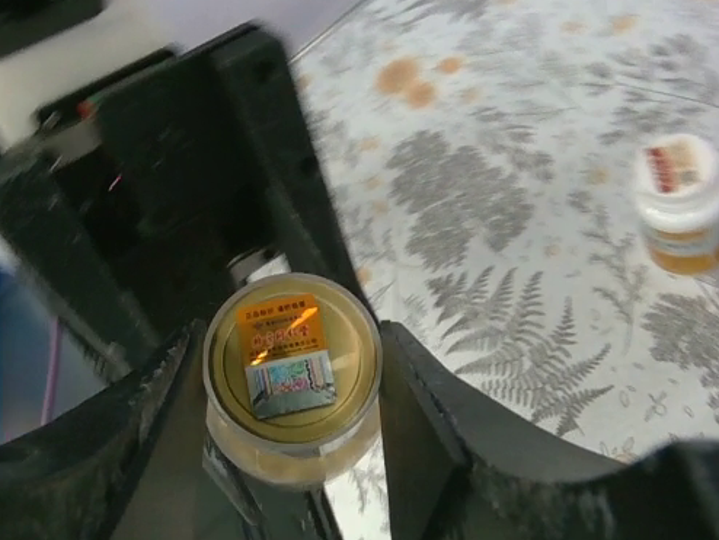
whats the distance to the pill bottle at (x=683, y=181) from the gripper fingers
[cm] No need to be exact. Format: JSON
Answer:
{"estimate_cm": 28}
